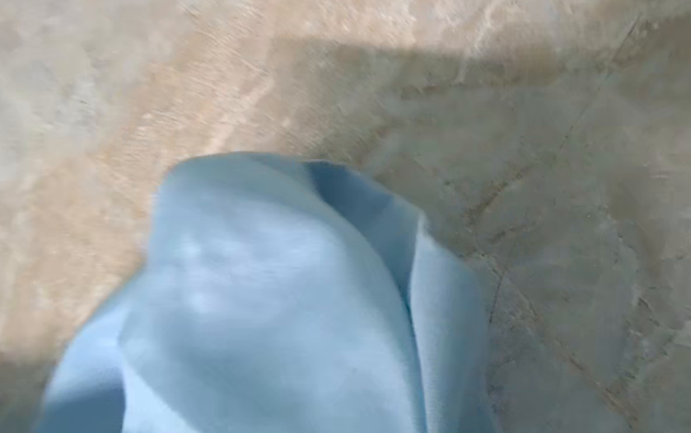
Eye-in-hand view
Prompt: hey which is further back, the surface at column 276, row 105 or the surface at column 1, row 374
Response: surface at column 1, row 374

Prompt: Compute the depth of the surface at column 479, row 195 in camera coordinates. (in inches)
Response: 8.0

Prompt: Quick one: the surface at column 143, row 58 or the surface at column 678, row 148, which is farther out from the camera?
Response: surface at column 143, row 58

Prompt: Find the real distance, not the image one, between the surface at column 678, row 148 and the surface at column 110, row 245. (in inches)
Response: 9.4

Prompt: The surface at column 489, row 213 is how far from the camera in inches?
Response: 7.9

